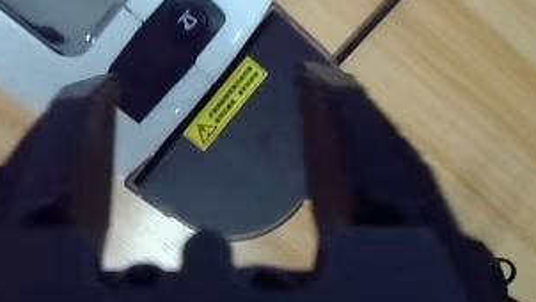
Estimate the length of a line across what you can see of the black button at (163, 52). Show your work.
Physical size ≈ 2.0 cm
Opposite edges: (138, 31), (185, 72)
Apparent size = sqrt((185 - 138)^2 + (72 - 31)^2) = 62 px
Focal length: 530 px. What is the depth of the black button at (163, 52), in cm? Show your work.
Depth = focal length * physical size / apparent size = 530 * 2.0 / 62 = 17.1 cm
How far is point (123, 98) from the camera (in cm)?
17.7
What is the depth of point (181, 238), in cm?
39.8
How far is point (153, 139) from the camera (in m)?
0.184
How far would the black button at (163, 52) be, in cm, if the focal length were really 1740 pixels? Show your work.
Depth = focal length * physical size / apparent size = 1740 * 2.0 / 62 = 56.1 cm
